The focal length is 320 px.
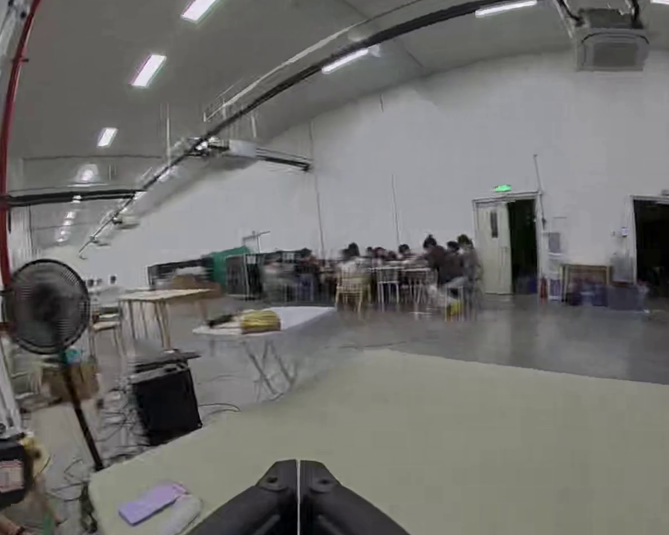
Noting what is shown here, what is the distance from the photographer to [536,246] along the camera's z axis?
19.878ft

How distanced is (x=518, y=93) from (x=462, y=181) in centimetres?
247.5

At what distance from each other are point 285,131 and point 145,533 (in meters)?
10.791

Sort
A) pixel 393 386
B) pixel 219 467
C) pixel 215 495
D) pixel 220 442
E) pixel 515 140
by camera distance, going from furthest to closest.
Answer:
pixel 515 140
pixel 393 386
pixel 220 442
pixel 219 467
pixel 215 495

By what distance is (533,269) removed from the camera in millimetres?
6303

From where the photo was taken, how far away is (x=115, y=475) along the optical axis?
0.594 metres

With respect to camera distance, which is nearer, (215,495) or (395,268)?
(215,495)

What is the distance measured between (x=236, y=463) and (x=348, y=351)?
268.7 centimetres

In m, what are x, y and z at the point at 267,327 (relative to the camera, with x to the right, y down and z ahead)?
(-0.246, 0.220, 1.165)

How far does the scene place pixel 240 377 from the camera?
8.887 ft

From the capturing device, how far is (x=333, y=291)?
6510 millimetres

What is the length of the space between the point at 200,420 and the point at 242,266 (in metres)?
7.131

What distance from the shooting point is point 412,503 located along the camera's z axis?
539 mm

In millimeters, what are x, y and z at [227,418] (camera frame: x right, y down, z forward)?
(-359, 508, 967)

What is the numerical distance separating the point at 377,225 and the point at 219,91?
16.883 feet

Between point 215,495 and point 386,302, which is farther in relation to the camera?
point 386,302

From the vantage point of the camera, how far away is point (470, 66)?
20.886 ft

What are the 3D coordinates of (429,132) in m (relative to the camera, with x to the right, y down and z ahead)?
(2.303, -3.267, 7.228)

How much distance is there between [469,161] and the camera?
22.152ft

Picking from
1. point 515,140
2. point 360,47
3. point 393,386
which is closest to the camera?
point 393,386

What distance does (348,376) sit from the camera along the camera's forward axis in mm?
1333

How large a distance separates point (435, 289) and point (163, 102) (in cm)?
735.9

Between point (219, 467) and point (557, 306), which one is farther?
point (557, 306)
